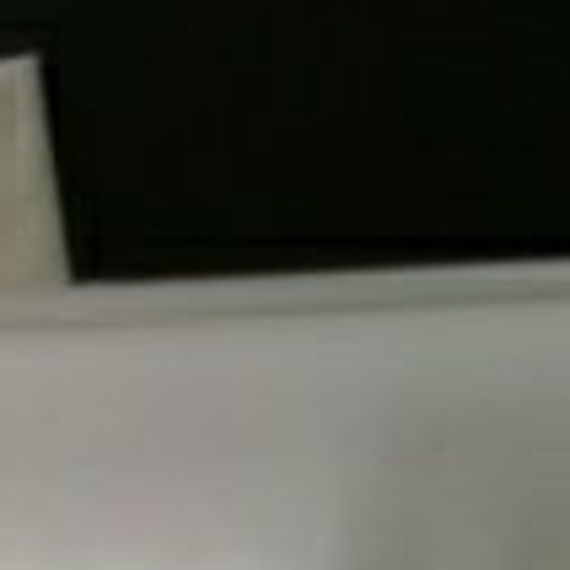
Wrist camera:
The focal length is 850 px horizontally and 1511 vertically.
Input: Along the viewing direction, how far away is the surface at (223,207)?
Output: Estimated at 13.5cm.
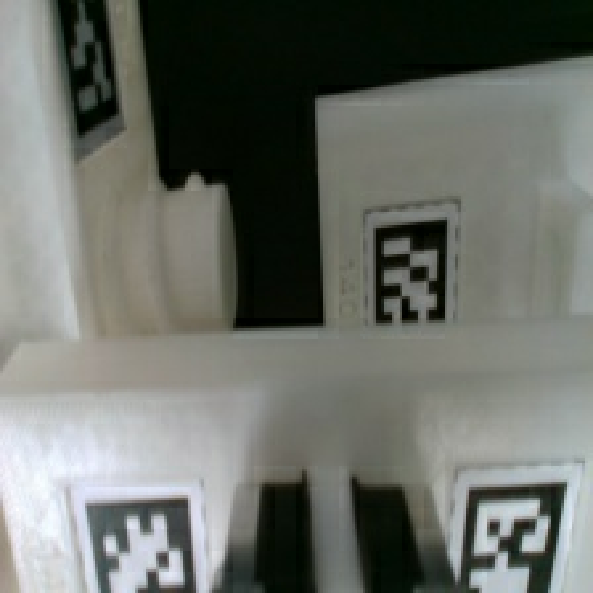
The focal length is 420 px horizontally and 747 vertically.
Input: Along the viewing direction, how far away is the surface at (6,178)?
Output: Estimated at 12.3cm.
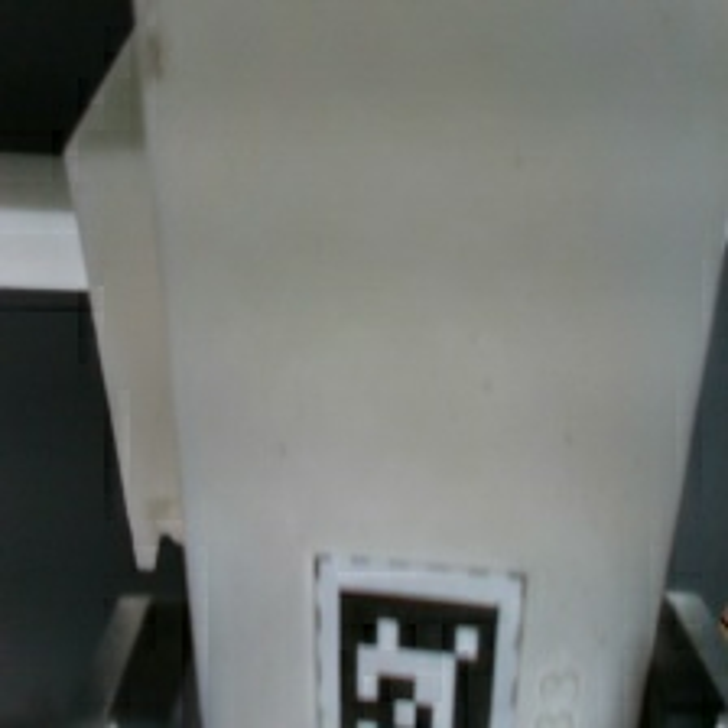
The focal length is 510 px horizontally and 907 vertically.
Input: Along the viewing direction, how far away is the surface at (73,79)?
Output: Estimated at 21.0cm.
